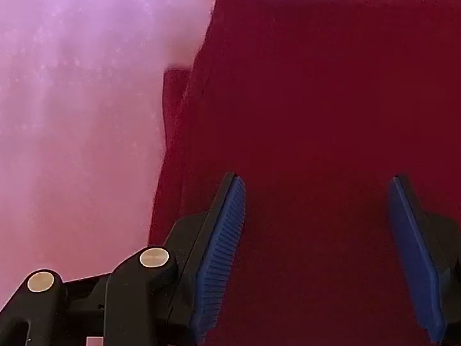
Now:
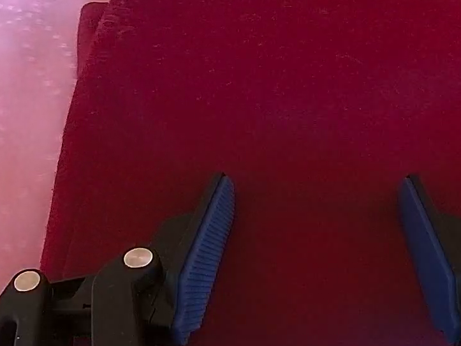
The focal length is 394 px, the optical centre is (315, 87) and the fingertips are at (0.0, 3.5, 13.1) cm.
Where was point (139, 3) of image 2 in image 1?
[217, 65]
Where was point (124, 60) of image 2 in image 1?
[200, 118]
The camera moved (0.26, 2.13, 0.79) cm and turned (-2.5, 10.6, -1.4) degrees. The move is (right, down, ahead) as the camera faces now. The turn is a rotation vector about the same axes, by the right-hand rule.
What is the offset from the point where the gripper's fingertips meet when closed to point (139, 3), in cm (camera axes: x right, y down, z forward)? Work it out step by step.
Same point in image 1: (217, 65)
Lens distortion: too large to triangulate
Estimated depth ≈ 16.6 cm
Right of the camera ≈ -8.2 cm
Down from the camera ≈ -3.9 cm
Offset = (right, down, depth) − fingertips = (-8.2, -3.9, 16.6) − (0.0, 3.5, 13.1) = (-8.2, -7.4, 3.5) cm
Would closing now pinch that exact spot? no
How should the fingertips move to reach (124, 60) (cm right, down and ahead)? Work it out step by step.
Same point in image 1: (200, 118)
Lens distortion: too large to triangulate
Estimated depth ≈ 14.4 cm
Right of the camera ≈ -7.7 cm
Down from the camera ≈ -1.0 cm
Offset = (right, down, depth) − fingertips = (-7.7, -1.0, 14.4) − (0.0, 3.5, 13.1) = (-7.7, -4.5, 1.3) cm
Would closing now pinch that exact spot? no
